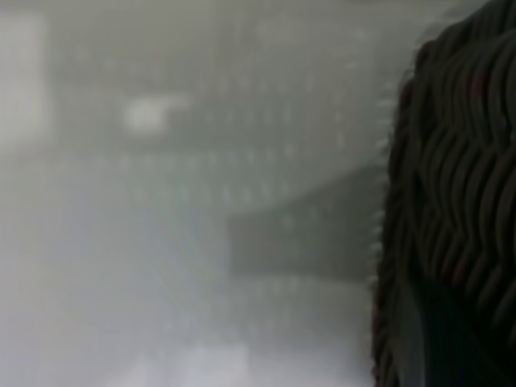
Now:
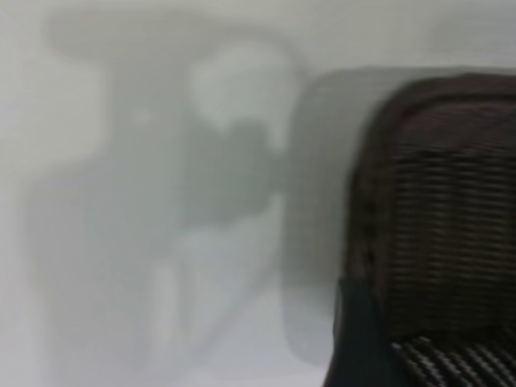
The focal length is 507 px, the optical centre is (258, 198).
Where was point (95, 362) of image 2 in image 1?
out of view
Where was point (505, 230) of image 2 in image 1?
out of view
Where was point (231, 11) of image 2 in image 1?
out of view
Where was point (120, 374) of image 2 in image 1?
out of view
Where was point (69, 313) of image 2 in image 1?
out of view
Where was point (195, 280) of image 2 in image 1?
out of view
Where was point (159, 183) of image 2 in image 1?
out of view
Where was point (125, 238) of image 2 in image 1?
out of view
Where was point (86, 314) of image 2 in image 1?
out of view
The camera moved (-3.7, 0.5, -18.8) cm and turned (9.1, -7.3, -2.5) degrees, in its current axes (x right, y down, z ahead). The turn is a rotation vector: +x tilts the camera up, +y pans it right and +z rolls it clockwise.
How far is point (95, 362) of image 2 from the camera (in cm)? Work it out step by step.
Match in image 1: out of view, so can't triangulate
Estimated depth ≈ 33.1 cm
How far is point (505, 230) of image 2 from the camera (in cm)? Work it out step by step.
Match in image 1: out of view, so can't triangulate
Estimated depth ≈ 35.5 cm
